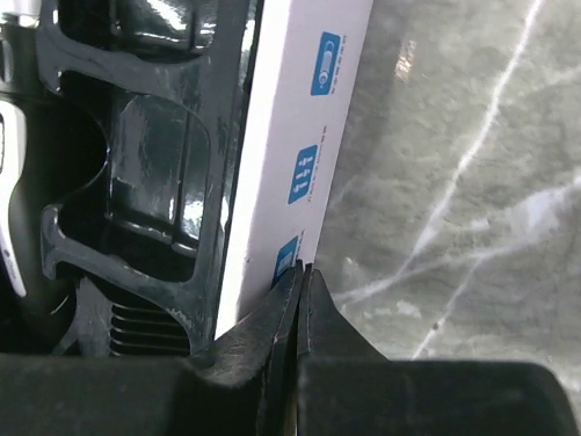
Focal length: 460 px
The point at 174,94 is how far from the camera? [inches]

roughly 4.6 in

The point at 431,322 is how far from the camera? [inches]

roughly 6.4 in

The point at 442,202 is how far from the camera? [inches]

roughly 5.8 in

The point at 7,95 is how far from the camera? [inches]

roughly 5.7 in

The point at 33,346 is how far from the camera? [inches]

roughly 7.5 in

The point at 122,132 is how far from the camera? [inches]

roughly 5.8 in

